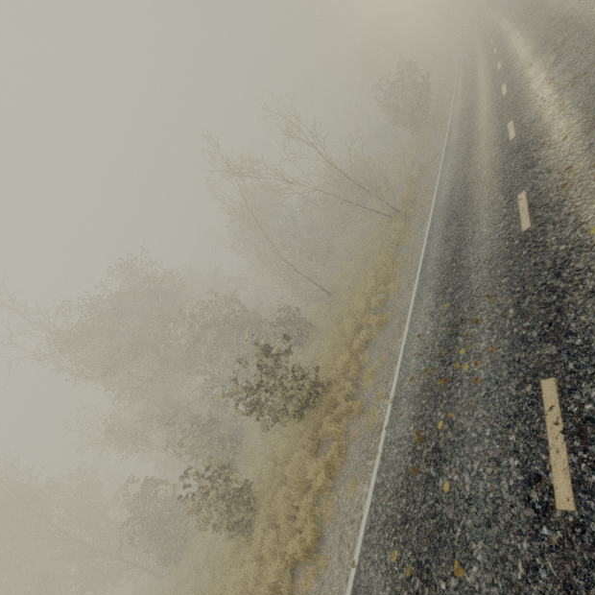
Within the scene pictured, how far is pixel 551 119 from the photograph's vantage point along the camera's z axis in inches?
304

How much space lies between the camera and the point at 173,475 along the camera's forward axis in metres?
34.6

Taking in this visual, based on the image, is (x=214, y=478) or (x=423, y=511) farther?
(x=214, y=478)

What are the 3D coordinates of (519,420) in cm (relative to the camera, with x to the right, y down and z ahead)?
(285, 159, 390)

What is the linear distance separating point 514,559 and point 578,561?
610 millimetres

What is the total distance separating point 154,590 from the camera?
18.6 m

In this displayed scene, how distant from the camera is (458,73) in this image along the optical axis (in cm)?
2963

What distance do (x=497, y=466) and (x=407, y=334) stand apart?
4.63 meters

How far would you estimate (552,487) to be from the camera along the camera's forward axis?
10.4 feet

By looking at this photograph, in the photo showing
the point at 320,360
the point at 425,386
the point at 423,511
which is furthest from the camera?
the point at 320,360

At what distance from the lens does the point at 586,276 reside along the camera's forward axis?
4227mm

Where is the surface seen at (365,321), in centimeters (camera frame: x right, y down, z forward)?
(270, 99, 1217)

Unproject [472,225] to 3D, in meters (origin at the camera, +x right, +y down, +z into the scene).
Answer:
(4.75, -1.95, 8.28)

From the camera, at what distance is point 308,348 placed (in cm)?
1817

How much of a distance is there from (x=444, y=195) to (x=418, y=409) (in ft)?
30.7

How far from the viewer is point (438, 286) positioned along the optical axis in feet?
26.7

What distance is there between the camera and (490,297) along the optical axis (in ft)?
19.1

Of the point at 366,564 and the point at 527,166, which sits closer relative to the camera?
the point at 366,564

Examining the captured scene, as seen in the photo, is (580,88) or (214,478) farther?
(214,478)

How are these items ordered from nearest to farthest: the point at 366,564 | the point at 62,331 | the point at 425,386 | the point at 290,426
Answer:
the point at 366,564
the point at 425,386
the point at 290,426
the point at 62,331

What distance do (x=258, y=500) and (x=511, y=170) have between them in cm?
1276

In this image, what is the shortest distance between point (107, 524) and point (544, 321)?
2697cm

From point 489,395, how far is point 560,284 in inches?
77.5
